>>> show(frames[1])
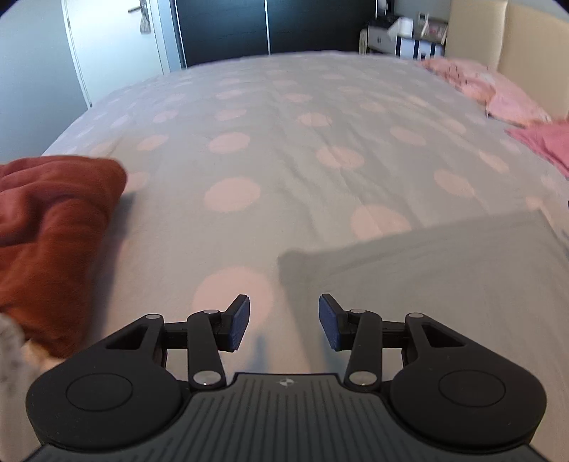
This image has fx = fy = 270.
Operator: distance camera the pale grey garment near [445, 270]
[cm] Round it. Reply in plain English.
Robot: I'd say 24 cm.
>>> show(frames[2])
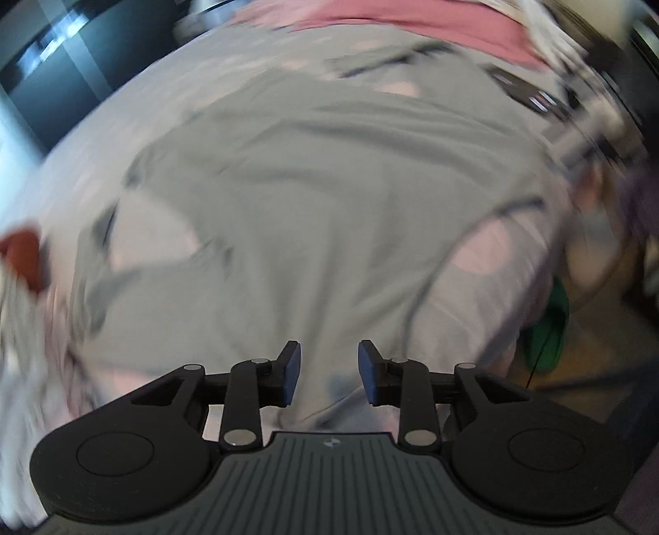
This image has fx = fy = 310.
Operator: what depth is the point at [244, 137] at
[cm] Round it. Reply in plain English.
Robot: About 41 cm from the camera.
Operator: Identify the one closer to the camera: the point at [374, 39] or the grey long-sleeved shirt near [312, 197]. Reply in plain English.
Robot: Closer: the grey long-sleeved shirt near [312, 197]
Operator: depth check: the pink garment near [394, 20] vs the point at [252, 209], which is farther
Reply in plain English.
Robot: My answer is the pink garment near [394, 20].
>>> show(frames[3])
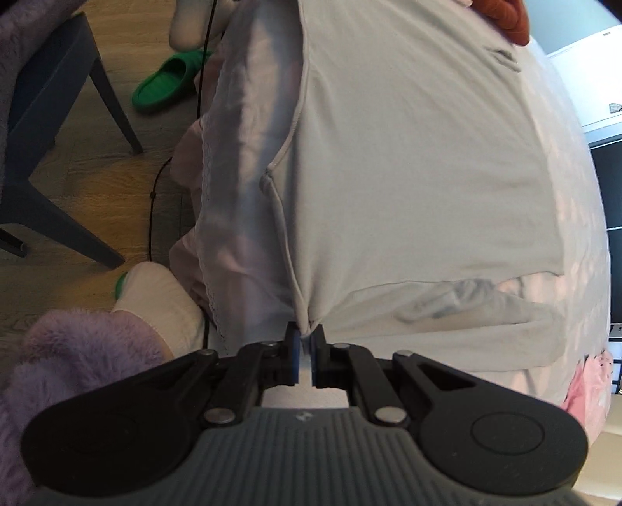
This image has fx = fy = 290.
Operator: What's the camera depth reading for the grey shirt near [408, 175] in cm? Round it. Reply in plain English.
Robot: 24 cm or so.
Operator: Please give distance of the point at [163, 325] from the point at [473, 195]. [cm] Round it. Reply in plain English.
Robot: Approximately 33 cm.
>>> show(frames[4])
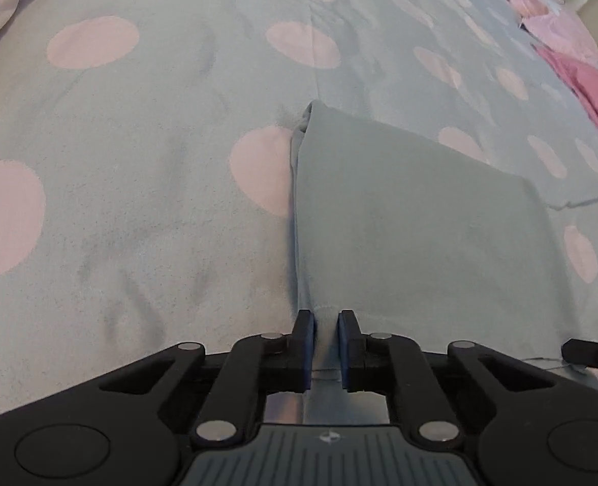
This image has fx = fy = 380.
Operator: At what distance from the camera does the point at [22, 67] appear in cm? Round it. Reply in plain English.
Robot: I'd estimate 19 cm.
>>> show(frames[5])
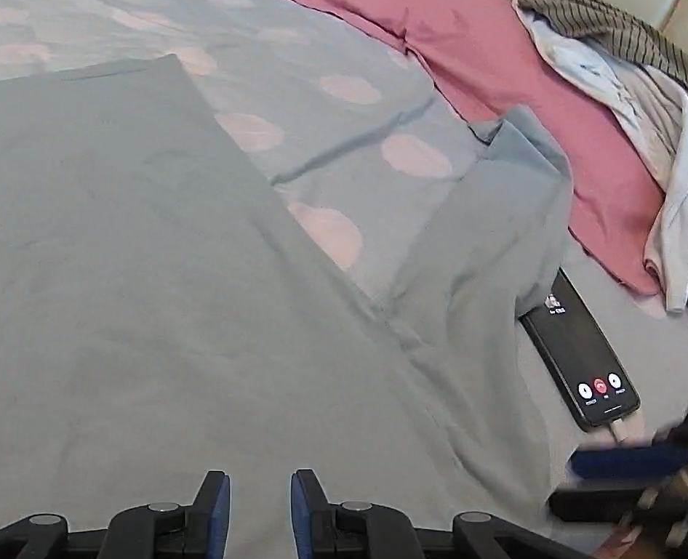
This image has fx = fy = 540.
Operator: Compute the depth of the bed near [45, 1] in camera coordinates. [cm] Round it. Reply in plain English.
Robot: About 61 cm.
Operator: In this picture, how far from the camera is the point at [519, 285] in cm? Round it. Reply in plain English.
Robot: 38 cm from the camera.
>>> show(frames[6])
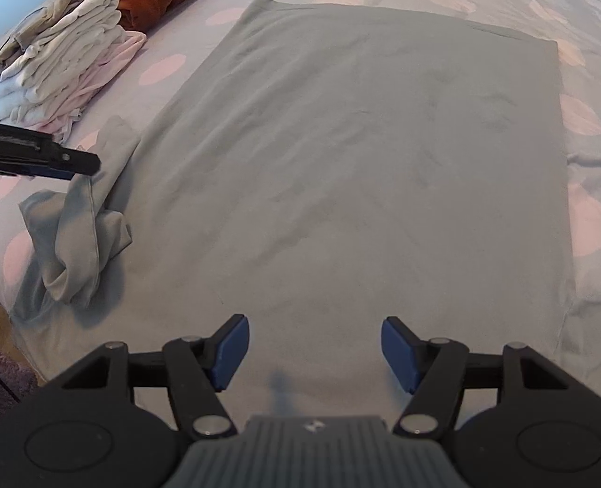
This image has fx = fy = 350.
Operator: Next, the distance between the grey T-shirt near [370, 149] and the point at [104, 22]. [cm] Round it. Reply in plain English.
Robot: Somewhere around 45 cm.
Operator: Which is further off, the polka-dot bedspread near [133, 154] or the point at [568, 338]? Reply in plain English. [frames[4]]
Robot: Looks like the point at [568, 338].
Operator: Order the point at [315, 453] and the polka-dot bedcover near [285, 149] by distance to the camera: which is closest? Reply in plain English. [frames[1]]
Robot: I'd say the point at [315, 453].
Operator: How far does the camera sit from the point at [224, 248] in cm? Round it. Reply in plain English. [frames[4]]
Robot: 20 cm or so.
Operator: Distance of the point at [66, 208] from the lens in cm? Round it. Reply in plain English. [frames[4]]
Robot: It's about 17 cm away.
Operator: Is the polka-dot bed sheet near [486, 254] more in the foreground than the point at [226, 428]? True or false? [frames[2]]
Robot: False.
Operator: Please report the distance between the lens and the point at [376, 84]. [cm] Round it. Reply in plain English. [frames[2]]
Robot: 41 cm or so.
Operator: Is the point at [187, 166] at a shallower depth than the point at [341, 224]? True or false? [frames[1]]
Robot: False.
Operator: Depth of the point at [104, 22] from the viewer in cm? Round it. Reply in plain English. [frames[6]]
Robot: The point at [104, 22] sits about 39 cm away.
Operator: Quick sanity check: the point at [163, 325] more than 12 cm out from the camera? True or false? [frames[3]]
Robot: True.
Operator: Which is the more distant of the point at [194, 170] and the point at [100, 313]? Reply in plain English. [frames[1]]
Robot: The point at [194, 170] is the farther one.
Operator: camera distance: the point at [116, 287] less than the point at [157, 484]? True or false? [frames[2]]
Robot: False.
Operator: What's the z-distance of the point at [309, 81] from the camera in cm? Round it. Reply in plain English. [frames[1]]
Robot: Roughly 70 cm from the viewpoint.
